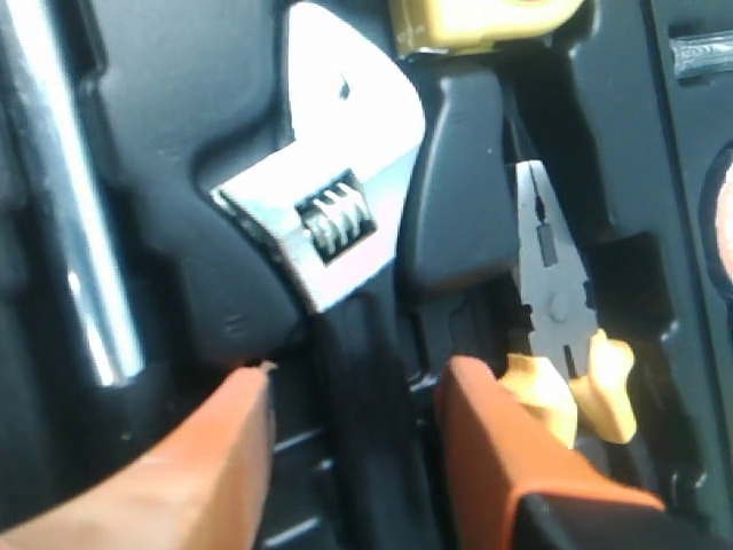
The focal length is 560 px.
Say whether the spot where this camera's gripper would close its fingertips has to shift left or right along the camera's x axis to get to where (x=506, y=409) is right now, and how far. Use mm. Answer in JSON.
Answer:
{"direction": "right", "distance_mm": 24}

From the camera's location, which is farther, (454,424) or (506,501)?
(454,424)

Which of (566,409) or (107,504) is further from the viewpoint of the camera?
(566,409)

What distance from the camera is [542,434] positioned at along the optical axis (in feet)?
0.289

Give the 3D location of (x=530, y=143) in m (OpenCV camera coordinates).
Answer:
(0.042, -0.027, 0.144)

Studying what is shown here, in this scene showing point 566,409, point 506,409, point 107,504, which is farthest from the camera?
point 566,409

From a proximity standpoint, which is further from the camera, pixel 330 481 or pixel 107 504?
pixel 330 481

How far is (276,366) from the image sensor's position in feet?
0.357

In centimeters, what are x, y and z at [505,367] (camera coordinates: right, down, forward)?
(3.5, 2.9, 13.9)

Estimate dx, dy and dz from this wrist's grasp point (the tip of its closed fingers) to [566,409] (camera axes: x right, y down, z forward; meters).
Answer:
(0.049, 0.007, 0.017)

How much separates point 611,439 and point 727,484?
41 millimetres

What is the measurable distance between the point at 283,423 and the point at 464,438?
0.036m

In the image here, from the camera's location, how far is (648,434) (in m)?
0.159

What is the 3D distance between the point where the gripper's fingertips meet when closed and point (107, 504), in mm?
61

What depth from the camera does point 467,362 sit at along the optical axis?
0.373 feet

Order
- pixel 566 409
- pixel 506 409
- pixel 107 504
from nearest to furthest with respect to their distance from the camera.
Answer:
1. pixel 107 504
2. pixel 506 409
3. pixel 566 409

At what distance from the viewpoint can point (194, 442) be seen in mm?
82

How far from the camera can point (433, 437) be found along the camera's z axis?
12.3cm

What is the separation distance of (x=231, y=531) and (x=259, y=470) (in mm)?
18

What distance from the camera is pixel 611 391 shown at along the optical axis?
14.5 centimetres

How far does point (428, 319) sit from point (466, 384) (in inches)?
1.04

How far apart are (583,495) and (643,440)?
0.104m

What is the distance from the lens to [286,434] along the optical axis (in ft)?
0.362

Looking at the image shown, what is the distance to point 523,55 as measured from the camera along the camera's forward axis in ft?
0.454

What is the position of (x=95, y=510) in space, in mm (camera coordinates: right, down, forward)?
(-31, 30, 65)

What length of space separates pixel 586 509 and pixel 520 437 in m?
0.018
